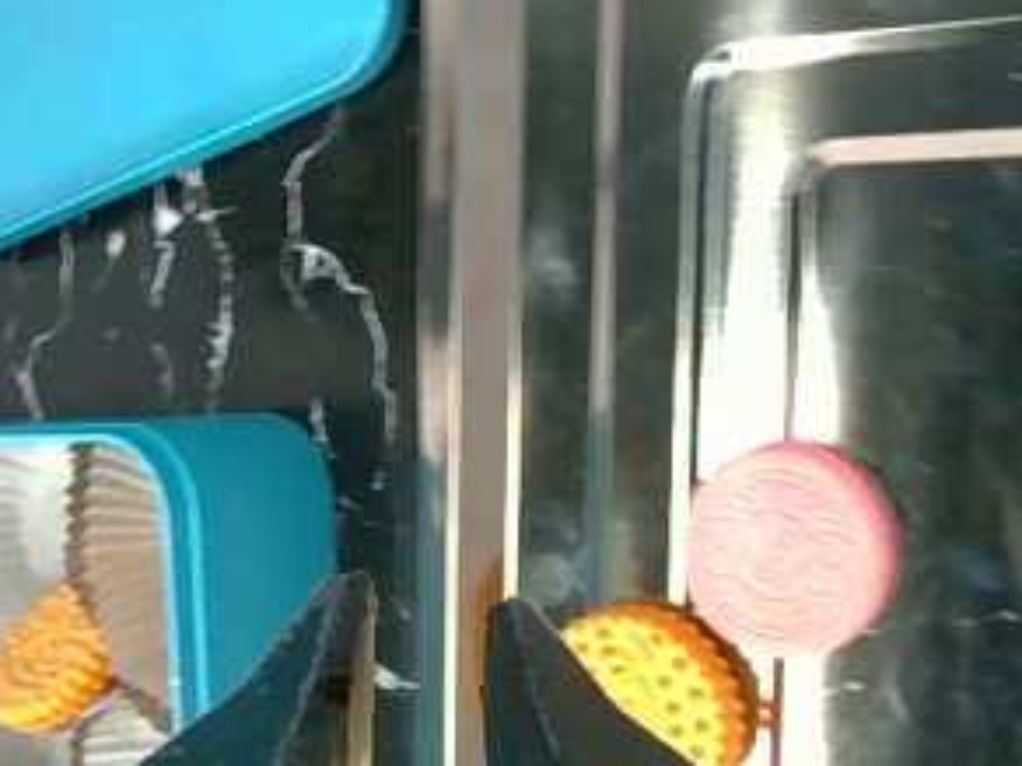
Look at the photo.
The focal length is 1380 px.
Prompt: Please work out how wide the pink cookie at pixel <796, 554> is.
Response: ~4 cm.

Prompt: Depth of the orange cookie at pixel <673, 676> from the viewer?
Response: ~29 cm.

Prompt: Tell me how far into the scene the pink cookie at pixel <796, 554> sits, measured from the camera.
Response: ~28 cm.

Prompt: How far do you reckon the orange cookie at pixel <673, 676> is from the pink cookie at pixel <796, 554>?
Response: ~4 cm.

